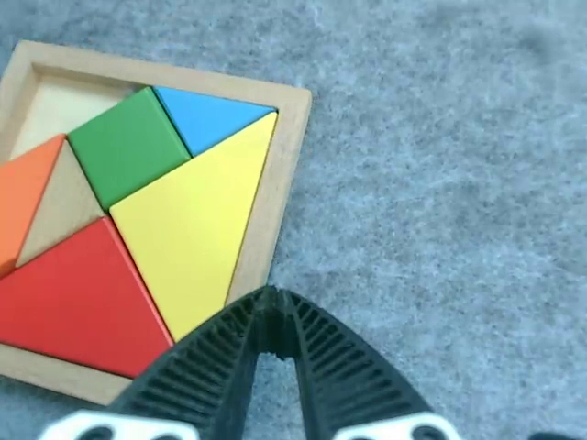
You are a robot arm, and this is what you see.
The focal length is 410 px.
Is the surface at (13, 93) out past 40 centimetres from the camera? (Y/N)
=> N
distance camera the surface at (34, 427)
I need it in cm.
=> The depth is 13.5 centimetres.
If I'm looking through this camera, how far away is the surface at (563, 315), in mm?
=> 133 millimetres from the camera.
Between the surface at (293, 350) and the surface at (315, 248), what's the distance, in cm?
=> Approximately 4.3 centimetres.
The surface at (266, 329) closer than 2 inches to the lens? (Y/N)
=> N
